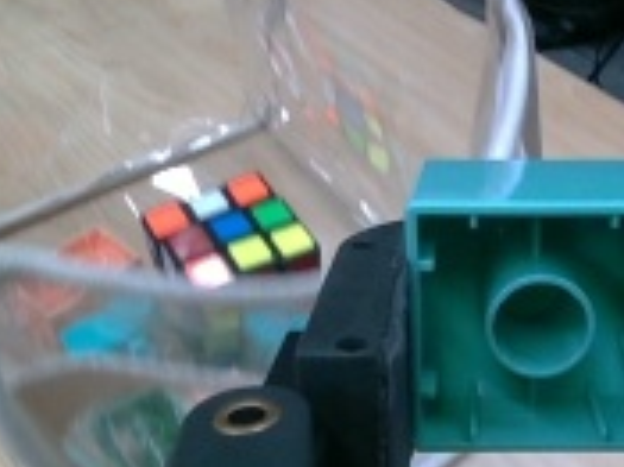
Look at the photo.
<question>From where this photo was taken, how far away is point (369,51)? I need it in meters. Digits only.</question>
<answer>0.545</answer>
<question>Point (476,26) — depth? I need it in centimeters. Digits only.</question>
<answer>57.3</answer>
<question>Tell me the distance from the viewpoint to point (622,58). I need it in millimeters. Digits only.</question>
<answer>1797</answer>
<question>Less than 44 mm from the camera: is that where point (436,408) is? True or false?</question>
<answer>False</answer>
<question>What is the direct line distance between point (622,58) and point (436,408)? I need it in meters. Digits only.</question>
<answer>1.915</answer>
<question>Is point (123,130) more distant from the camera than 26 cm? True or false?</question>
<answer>True</answer>
